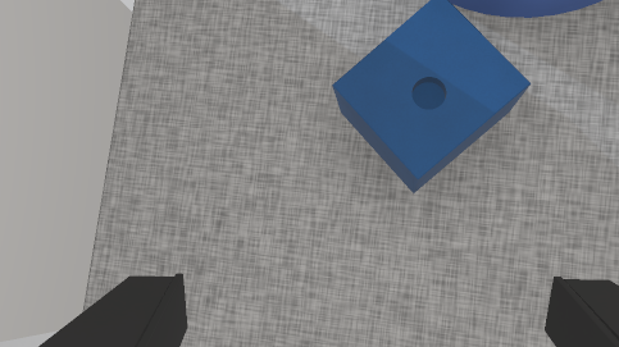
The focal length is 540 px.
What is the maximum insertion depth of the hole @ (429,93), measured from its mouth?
0.7 cm.
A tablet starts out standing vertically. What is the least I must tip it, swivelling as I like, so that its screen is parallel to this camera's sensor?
77°.
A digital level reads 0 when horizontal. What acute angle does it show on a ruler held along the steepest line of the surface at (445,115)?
0°.
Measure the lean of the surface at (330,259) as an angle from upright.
90°.
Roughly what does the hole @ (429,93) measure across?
1.5 cm.
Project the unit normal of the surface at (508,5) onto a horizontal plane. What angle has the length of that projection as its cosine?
2°.
